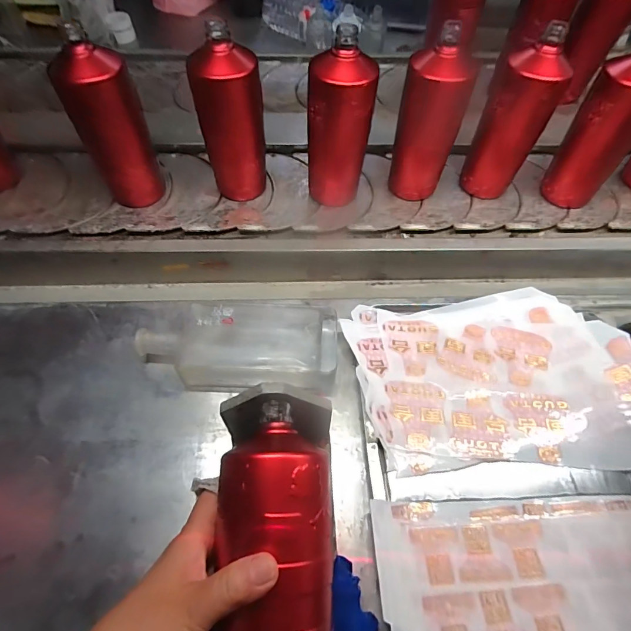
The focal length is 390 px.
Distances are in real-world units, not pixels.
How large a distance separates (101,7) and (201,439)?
1.071 m

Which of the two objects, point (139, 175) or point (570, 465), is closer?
point (570, 465)

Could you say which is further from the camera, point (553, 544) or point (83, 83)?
point (83, 83)

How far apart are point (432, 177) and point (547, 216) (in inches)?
7.30

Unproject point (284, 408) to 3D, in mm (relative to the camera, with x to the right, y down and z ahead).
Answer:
(-25, 75, 315)

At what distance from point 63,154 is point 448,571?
0.816m

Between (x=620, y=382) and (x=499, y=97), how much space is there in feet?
1.234

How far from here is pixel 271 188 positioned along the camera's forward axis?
0.612 metres

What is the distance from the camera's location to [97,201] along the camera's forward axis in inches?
23.87

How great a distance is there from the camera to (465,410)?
436 millimetres

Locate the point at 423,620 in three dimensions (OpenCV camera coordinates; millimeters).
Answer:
(90, 254, 322)

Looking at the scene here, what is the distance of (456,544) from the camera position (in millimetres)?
360

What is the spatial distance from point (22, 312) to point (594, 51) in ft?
3.323

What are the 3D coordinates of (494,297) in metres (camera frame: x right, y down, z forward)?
(0.237, -0.024, 0.510)

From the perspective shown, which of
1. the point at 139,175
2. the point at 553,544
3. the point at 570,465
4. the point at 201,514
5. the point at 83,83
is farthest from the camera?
the point at 139,175

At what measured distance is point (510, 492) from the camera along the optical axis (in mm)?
390

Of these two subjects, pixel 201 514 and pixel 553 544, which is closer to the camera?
pixel 201 514

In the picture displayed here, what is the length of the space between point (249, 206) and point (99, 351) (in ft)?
0.950

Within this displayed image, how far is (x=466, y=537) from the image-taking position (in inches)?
14.38

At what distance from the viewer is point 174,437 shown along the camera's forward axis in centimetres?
42.0

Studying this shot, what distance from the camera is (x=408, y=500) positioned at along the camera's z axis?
1.236 ft

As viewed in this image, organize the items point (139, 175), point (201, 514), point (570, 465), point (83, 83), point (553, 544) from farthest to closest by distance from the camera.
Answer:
1. point (139, 175)
2. point (83, 83)
3. point (570, 465)
4. point (553, 544)
5. point (201, 514)

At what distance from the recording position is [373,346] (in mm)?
467
